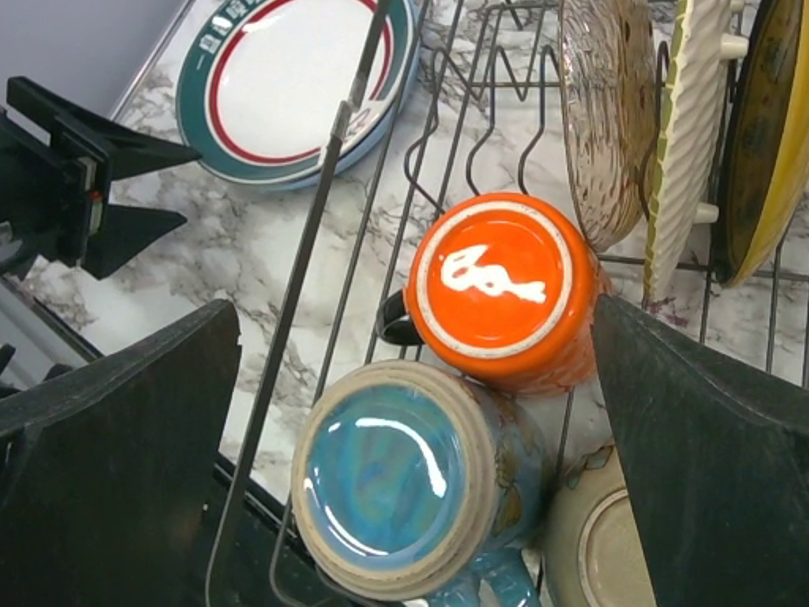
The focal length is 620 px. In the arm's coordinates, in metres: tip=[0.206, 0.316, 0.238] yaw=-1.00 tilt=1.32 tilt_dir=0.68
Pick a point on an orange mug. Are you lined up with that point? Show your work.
Orange mug: pixel (506, 283)
Spot straight below the gripper: (590, 423)
Error right in the image ≈ -0.010 m
Error up in the image ≈ 0.045 m
Image right, in the arm's axes = (cos(yaw), sin(yaw)) = (cos(-1.00), sin(-1.00)) = (0.540, -0.841)
Image up, in the arm's axes = (-sin(yaw), cos(yaw)) = (0.841, 0.540)
Move = error right · image right + error up · image up = -0.010 · (0.540, -0.841) + 0.045 · (0.841, 0.540) = (0.032, 0.033) m
New position = tip + move = (0.206, 0.316) + (0.032, 0.033) = (0.238, 0.349) m
Length of the move = √(0.032² + 0.033²) = 0.046 m
Lined up (within 0.02 m)? 0.046 ≥ 0.02, so no
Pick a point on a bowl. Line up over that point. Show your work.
Bowl: pixel (609, 552)
Spot straight below the gripper: (590, 423)
Error right in the image ≈ 0.016 m
Error up in the image ≈ -0.058 m
Image right, in the arm's axes = (cos(yaw), sin(yaw)) = (cos(-1.00), sin(-1.00)) = (0.540, -0.841)
Image up, in the arm's axes = (-sin(yaw), cos(yaw)) = (0.841, 0.540)
Move = error right · image right + error up · image up = 0.016 · (0.540, -0.841) + (-0.058) · (0.841, 0.540) = (-0.040, -0.045) m
New position = tip + move = (0.206, 0.316) + (-0.040, -0.045) = (0.166, 0.271) m
Length of the move = √((-0.040)² + (-0.045)²) = 0.060 m
Already lined up (within 0.02 m)? 0.060 ≥ 0.02, so no
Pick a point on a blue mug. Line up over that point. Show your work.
Blue mug: pixel (403, 473)
Spot straight below the gripper: (590, 423)
Error right in the image ≈ -0.045 m
Error up in the image ≈ -0.031 m
Image right, in the arm's axes = (cos(yaw), sin(yaw)) = (cos(-1.00), sin(-1.00)) = (0.540, -0.841)
Image up, in the arm's axes = (-sin(yaw), cos(yaw)) = (0.841, 0.540)
Move = error right · image right + error up · image up = -0.045 · (0.540, -0.841) + (-0.031) · (0.841, 0.540) = (-0.050, 0.021) m
New position = tip + move = (0.206, 0.316) + (-0.050, 0.021) = (0.156, 0.337) m
Length of the move = √((-0.050)² + 0.021²) = 0.054 m
Already lined up (within 0.02 m)? 0.054 ≥ 0.02, so no
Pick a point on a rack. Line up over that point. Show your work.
Rack: pixel (346, 120)
Spot straight below the gripper: (590, 423)
Error right in the image ≈ -0.096 m
Error up in the image ≈ 0.153 m
Image right, in the arm's axes = (cos(yaw), sin(yaw)) = (cos(-1.00), sin(-1.00)) = (0.540, -0.841)
Image up, in the arm's axes = (-sin(yaw), cos(yaw)) = (0.841, 0.540)
Move = error right · image right + error up · image up = -0.096 · (0.540, -0.841) + 0.153 · (0.841, 0.540) = (0.077, 0.163) m
New position = tip + move = (0.206, 0.316) + (0.077, 0.163) = (0.283, 0.479) m
Length of the move = √(0.077² + 0.163²) = 0.180 m
Already lined up (within 0.02 m)? 0.180 ≥ 0.02, so no
